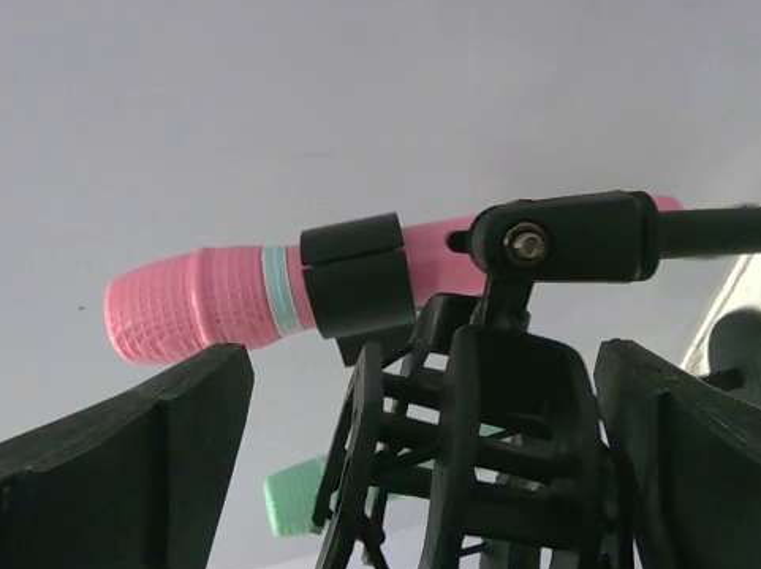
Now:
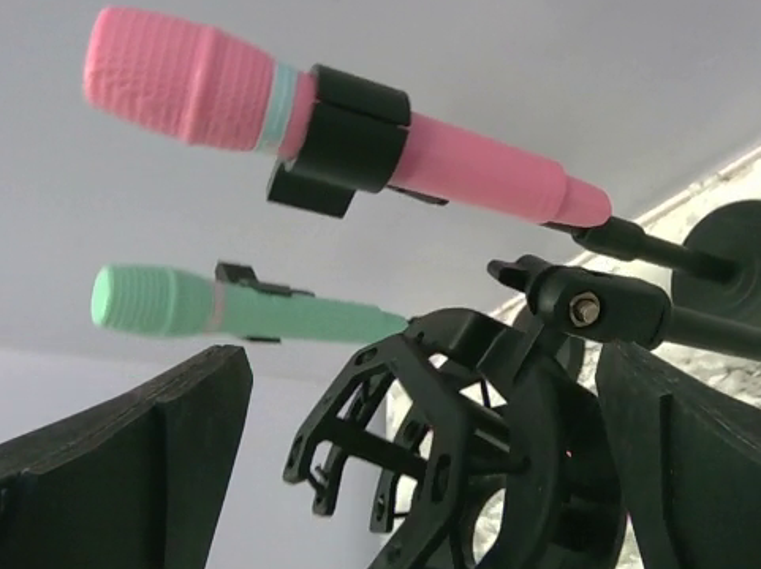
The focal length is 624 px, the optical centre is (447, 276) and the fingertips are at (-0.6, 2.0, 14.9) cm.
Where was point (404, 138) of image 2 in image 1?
[404, 258]
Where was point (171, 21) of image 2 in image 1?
[161, 264]
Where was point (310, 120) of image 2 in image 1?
[306, 288]
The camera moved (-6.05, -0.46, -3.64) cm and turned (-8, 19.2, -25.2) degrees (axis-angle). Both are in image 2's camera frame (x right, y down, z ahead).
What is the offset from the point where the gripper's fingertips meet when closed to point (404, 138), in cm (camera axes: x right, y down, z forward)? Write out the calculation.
Same point in image 1: (404, 258)
Lens distortion: small
Corrected for the turn = (404, 258) rotated by (8, -19.2, 25.2) degrees = (218, 100)
Disparity in x = 218 - 404 = -186 px
Pixels from centre = 218 - 447 = -229 px
Depth = (focal length * move right - pixels from centre * move ahead) / disparity = (624 * (-6.05) - (-229) * (-3.64)) / (-186) = (-3775.2 - 833.56) / (-186) = -4608.76 / (-186) = 24.8 cm
Right of the camera = (x - centre x) * depth / focal length = (404 - 447) * 24.8 / 624 = -1.7 cm
Down from the camera = (y - centre y) * depth / focal length = (138 - 276) * 24.8 / 624 = -5.5 cm
Offset = (right, down, depth) - fingertips = (-1.7, -5.5, 24.8) - (-0.6, 2.0, 14.9) = (-1.1, -7.5, 9.9) cm
Would the fingertips close on that exact spot? no
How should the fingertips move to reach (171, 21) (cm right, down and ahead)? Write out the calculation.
Same point in image 1: (161, 264)
Lens distortion: small
Corrected for the turn = (161, 264) rotated by (8, -19.2, 25.2) degrees = (-91, -47)
Disparity in x = -91 - 171 = -262 px
Pixels from centre = -91 - 447 = -538 px
Depth = (focal length * move right - pixels from centre * move ahead) / disparity = (624 * (-6.05) - (-538) * (-3.64)) / (-262) = (-3775.2 - 1958.32) / (-262) = -5733.52 / (-262) = 21.9 cm
Right of the camera ≈ -9.8 cm
Down from the camera ≈ -9.1 cm
Offset = (right, down, depth) - fingertips = (-9.8, -9.1, 21.9) - (-0.6, 2.0, 14.9) = (-9.2, -11.1, 7.0) cm
Would the fingertips close on that exact spot? no
